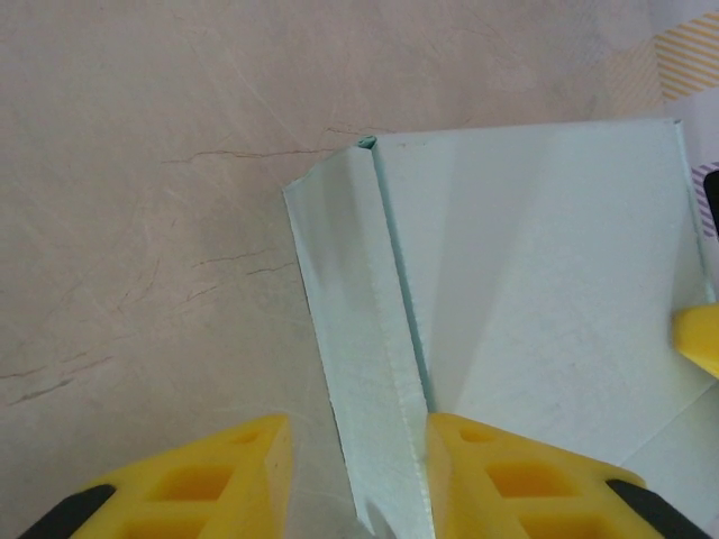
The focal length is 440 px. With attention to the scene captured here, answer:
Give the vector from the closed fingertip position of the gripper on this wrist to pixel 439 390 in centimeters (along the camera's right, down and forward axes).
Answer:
(1.9, -0.9, 0.5)

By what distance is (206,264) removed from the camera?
107mm

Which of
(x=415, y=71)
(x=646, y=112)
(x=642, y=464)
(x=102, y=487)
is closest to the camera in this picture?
(x=102, y=487)

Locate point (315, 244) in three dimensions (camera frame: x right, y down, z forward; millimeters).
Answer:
(-10, -7, 116)

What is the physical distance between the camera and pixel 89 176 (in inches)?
3.63

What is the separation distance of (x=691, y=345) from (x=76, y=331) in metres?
0.180

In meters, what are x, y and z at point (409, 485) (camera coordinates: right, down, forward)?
(0.013, 0.050, 0.103)

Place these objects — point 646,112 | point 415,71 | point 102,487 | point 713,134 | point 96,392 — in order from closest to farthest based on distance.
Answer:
point 102,487 < point 96,392 < point 415,71 < point 646,112 < point 713,134

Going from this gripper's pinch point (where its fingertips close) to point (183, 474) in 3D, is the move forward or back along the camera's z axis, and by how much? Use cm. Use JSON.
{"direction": "back", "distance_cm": 2.3}

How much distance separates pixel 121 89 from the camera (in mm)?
99

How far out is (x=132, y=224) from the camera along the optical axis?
9.7 centimetres

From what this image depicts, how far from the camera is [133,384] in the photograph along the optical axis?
93 millimetres

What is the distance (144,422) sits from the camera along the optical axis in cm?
9.4

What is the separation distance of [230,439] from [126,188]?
5.9cm

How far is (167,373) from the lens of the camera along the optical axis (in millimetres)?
98

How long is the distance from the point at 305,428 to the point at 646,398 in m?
0.111

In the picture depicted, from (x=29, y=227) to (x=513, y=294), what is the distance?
0.355 feet

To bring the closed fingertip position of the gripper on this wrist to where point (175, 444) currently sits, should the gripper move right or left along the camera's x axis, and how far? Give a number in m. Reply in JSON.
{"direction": "left", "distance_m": 0.040}

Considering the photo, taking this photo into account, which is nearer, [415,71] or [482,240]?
[482,240]

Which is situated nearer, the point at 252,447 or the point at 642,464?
the point at 252,447

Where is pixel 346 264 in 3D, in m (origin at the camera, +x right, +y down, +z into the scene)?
(-0.002, -0.002, 0.105)

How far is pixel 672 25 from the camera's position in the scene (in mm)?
543

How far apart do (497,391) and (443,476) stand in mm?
36

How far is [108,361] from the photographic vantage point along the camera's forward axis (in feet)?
0.297

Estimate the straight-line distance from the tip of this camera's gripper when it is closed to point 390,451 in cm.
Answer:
1.8

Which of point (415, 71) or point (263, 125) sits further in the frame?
point (415, 71)

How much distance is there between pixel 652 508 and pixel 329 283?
3.07 inches
